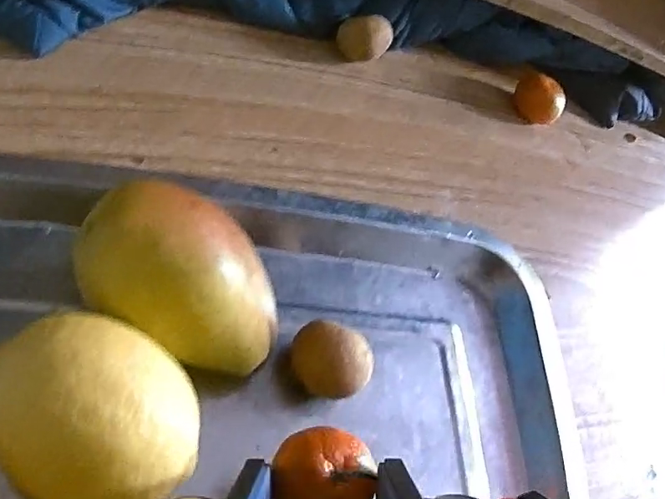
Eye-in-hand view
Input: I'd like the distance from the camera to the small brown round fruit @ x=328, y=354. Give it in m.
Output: 0.211 meters
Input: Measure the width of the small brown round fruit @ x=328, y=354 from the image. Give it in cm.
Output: 2.9 centimeters
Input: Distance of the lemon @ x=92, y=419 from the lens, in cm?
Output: 14.2 centimeters
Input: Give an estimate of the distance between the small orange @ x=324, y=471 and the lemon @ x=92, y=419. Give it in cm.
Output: 5.8 centimeters
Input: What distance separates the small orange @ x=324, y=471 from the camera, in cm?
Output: 14.1 centimeters
